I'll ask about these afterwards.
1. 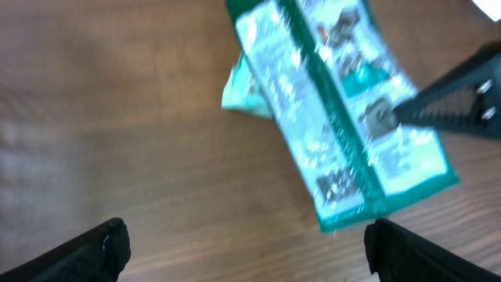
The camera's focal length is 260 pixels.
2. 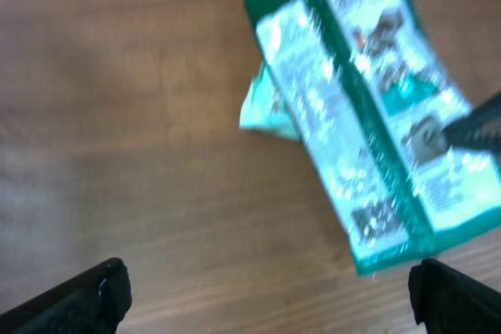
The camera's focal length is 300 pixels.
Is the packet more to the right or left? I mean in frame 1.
right
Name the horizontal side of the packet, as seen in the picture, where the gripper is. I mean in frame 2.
left
